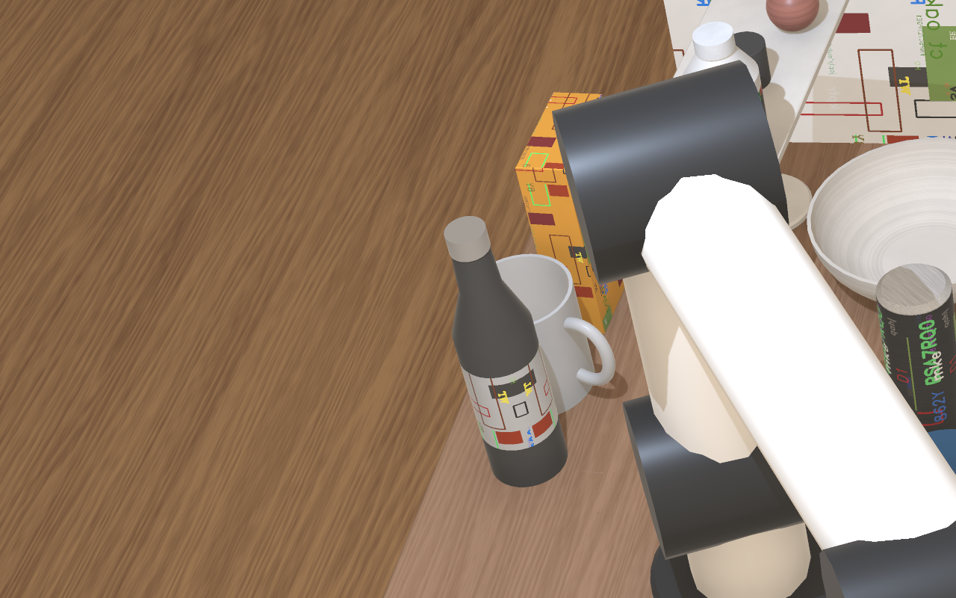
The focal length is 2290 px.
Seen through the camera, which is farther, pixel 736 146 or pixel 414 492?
pixel 414 492

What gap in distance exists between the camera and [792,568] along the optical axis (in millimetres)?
1543

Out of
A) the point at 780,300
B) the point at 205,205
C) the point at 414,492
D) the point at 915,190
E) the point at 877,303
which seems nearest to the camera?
the point at 780,300

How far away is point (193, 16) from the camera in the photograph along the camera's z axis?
3.650m

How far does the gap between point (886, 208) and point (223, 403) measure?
127.9cm

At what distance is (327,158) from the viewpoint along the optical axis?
10.787 ft

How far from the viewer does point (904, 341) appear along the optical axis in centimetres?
161.4

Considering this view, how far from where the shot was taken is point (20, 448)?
2957 millimetres

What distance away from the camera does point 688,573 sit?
1.587 m

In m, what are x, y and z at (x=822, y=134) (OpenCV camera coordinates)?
(0.363, -0.173, 2.414)

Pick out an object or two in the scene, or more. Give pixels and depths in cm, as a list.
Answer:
- can [920,340]: 160.9 cm

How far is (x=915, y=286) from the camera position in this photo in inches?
63.31

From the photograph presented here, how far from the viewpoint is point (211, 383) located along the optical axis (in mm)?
2971

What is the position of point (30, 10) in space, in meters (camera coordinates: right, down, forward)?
(-0.736, -0.475, 3.774)

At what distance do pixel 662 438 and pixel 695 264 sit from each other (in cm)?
20.2

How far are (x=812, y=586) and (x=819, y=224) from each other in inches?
14.72

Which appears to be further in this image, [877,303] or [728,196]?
[877,303]

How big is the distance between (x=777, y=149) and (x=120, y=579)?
1270mm
